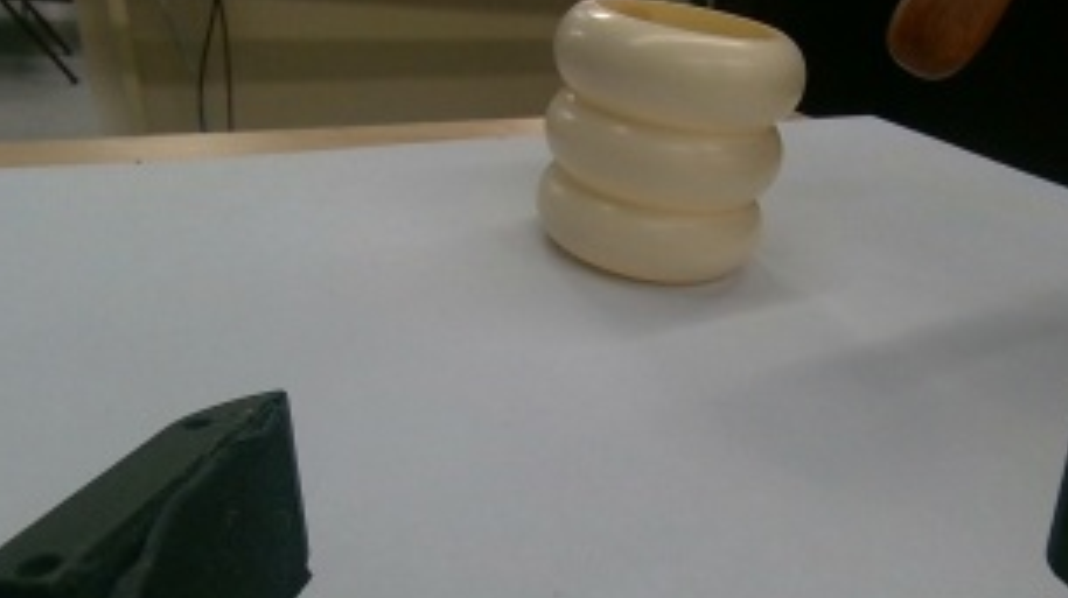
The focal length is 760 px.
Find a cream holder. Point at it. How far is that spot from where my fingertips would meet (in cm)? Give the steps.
Where the fingertips would meet: pixel (663, 419), depth ~ 11.2 cm
Cream holder: pixel (684, 78), depth ~ 27.9 cm
Ahead = object depth - fingertip depth = 27.9 - 11.2 = 16.7 cm
Right of the fingertips ~ 2.3 cm
Down from the fingertips ~ -12.3 cm
Straight-line distance = sqrt(ahead**2 + right**2 + down**2) = sqrt(16.7**2 + 2.3**2 + (-12.3)**2) = 20.9 cm
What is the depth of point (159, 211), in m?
0.314
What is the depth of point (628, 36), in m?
0.280
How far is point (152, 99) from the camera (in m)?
1.334
